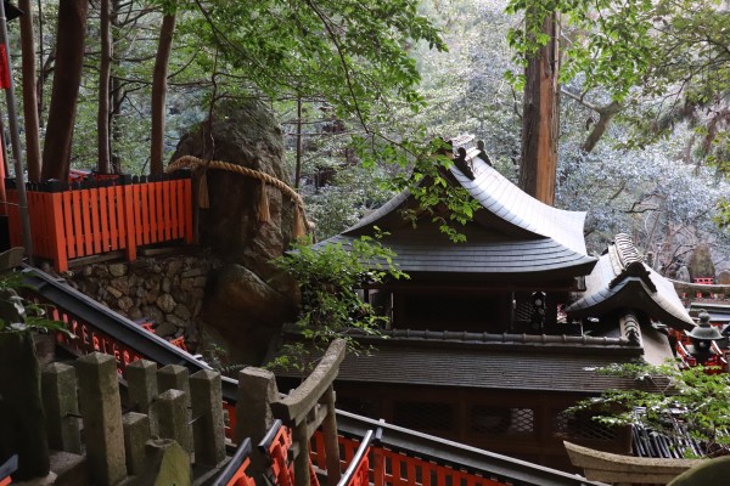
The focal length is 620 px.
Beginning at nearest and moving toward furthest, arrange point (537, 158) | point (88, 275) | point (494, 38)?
point (88, 275) → point (537, 158) → point (494, 38)

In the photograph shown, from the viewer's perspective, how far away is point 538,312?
429 inches

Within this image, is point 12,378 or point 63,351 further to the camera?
point 63,351

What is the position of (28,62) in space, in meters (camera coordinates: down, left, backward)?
(-2.82, 5.25, -9.62)

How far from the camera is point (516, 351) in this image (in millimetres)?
8734

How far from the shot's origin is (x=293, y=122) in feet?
51.5

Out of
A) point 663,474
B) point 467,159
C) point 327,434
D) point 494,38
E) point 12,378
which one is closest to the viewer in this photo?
point 12,378

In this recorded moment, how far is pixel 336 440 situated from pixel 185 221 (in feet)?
20.8

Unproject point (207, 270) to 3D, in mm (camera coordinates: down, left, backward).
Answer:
(435, 2502, -9789)

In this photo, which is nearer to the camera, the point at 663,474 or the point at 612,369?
the point at 663,474

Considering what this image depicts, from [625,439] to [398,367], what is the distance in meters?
3.20

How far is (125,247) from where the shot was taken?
340 inches

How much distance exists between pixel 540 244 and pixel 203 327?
17.9 feet

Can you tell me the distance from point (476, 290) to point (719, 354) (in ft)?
17.1

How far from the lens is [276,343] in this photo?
9.20m

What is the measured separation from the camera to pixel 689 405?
5.07 metres

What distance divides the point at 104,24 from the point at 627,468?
10.6 m

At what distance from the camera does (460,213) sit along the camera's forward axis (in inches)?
266

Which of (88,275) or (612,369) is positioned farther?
(88,275)

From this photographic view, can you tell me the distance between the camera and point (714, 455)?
173 inches

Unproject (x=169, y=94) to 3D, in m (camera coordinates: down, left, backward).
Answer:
(-4.96, 6.50, -20.53)

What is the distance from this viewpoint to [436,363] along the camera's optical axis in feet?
28.5

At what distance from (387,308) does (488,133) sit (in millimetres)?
11793
